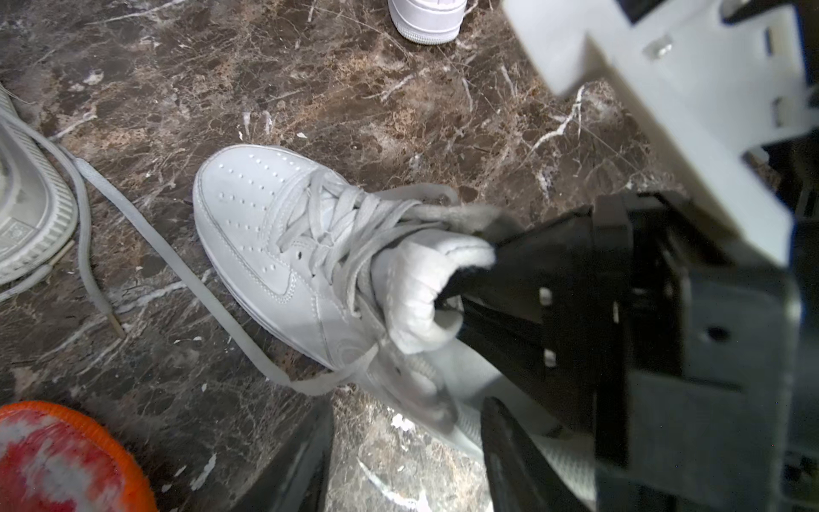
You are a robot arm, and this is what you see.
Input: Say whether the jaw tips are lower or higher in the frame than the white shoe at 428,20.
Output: lower
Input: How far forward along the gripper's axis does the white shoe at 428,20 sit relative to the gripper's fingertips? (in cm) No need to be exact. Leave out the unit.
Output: 29
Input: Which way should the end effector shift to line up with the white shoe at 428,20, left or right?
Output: right
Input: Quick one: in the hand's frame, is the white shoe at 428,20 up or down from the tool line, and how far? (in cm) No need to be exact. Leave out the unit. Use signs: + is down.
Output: -15
